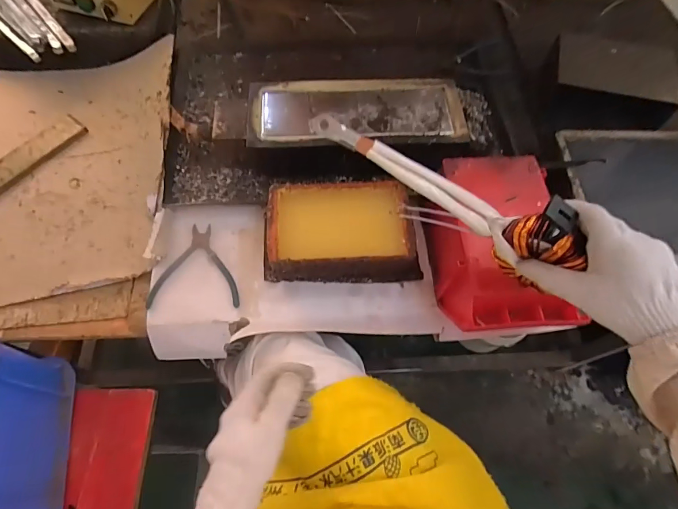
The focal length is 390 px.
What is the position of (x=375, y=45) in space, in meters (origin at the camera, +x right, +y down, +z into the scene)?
(0.075, -0.436, 0.827)

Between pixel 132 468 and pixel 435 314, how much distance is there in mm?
469

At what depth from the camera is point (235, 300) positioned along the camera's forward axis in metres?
0.56

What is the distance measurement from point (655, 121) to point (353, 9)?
67.1cm

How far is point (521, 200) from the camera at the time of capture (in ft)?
1.71

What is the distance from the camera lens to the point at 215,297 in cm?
56.9

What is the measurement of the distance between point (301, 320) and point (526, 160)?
39.1 cm

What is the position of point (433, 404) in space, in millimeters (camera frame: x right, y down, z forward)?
(304, 483, 1266)

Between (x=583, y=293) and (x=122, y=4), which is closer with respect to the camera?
(x=583, y=293)

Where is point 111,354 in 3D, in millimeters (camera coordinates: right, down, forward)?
(-699, 307, 1197)

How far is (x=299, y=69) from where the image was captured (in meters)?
0.81

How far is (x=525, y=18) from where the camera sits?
0.98 metres

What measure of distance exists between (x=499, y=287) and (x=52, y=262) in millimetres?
665

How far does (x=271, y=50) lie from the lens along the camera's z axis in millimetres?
836

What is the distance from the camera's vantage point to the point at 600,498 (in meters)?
1.21

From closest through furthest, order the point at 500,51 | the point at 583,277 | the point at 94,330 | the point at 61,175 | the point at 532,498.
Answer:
the point at 583,277
the point at 94,330
the point at 61,175
the point at 500,51
the point at 532,498

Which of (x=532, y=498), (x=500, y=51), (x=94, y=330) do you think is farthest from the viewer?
(x=532, y=498)

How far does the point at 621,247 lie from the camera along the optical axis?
1.087 ft

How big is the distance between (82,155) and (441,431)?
2.476 feet

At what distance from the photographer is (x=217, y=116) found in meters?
0.65

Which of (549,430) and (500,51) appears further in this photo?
(549,430)

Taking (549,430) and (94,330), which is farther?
(549,430)

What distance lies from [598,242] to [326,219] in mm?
356
